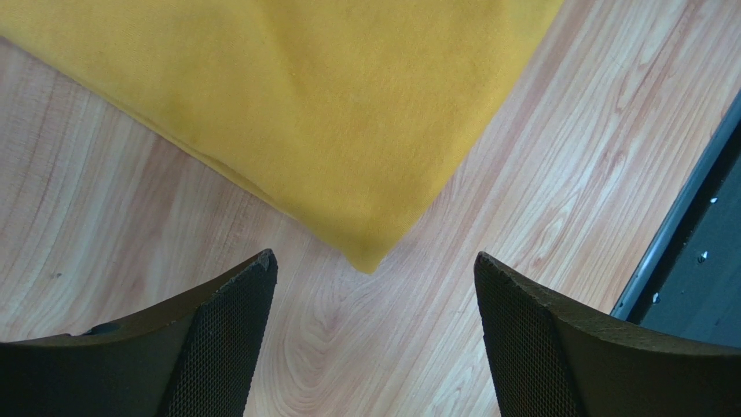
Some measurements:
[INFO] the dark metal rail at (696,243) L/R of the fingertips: right
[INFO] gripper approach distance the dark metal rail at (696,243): 0.060 m
